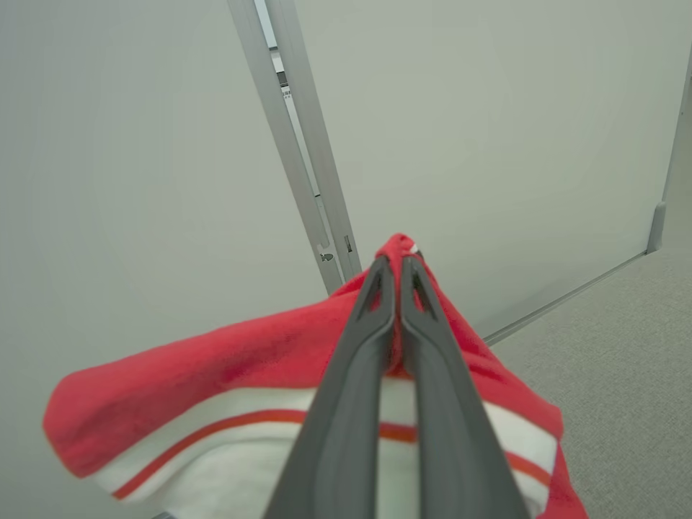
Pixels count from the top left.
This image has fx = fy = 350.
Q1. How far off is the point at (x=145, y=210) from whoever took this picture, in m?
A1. Depth: 0.511 m.

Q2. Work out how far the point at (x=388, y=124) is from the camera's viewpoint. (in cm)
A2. It's 57.0 cm away.

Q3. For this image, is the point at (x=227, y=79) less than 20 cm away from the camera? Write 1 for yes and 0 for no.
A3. 0

